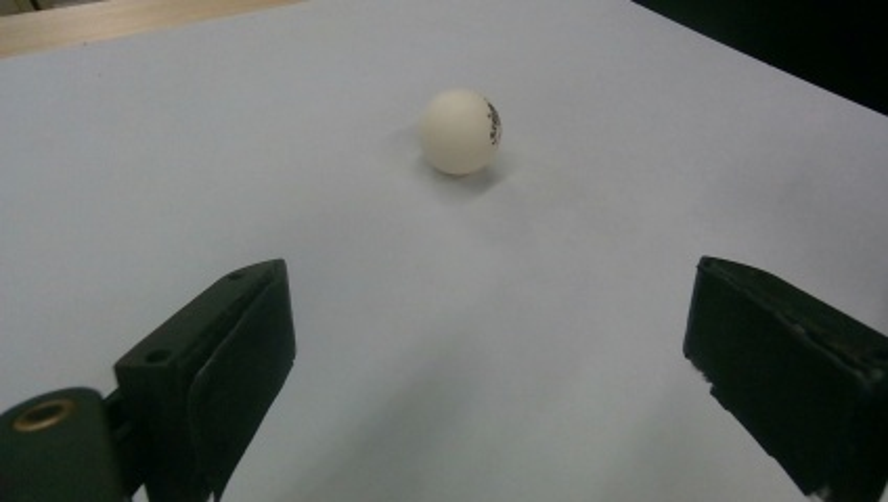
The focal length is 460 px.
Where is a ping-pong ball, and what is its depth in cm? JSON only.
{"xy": [461, 130], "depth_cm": 20.0}
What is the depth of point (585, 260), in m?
0.203
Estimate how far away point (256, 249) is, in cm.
18.3
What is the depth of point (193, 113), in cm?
23.0
